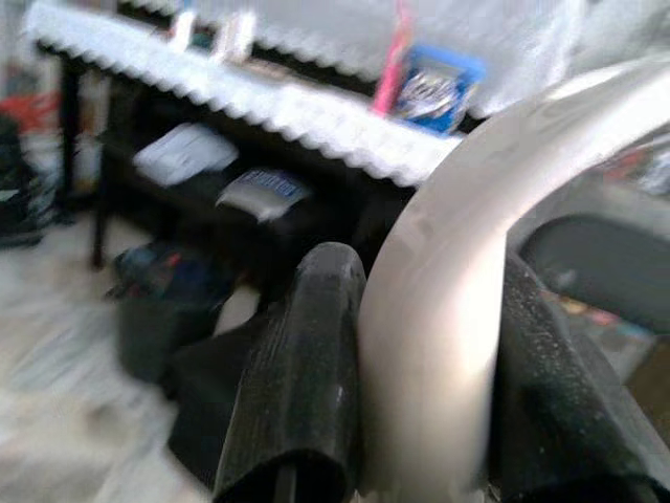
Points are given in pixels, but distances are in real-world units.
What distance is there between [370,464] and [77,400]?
106.8cm

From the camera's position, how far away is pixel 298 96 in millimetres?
1013

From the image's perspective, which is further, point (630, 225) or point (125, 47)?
point (125, 47)

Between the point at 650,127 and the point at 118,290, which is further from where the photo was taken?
the point at 118,290

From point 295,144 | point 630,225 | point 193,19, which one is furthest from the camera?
point 193,19

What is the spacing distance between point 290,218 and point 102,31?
769 millimetres

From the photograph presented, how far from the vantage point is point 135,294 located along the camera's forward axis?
2.960 feet

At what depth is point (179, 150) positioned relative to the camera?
109.7 cm

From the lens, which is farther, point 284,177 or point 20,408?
point 284,177

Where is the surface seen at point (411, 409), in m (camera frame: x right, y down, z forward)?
(0.011, 0.023, 0.058)

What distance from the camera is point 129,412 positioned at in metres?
0.931

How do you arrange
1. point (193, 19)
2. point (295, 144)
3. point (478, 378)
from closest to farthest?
point (478, 378) < point (295, 144) < point (193, 19)

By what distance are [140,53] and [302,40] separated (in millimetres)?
447

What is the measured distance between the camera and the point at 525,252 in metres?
0.856

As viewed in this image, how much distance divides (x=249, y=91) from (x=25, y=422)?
2.866 feet

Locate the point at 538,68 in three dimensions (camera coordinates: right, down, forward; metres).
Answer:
(0.512, -0.440, 1.058)

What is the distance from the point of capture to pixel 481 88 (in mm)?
1108

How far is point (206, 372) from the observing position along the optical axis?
80.8 cm

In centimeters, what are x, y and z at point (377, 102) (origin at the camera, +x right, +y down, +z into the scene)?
(9.8, -33.7, 100.5)

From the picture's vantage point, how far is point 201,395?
78.5cm

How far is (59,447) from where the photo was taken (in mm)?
825

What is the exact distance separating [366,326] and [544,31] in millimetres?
1219

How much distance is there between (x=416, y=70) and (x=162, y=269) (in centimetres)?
75.7
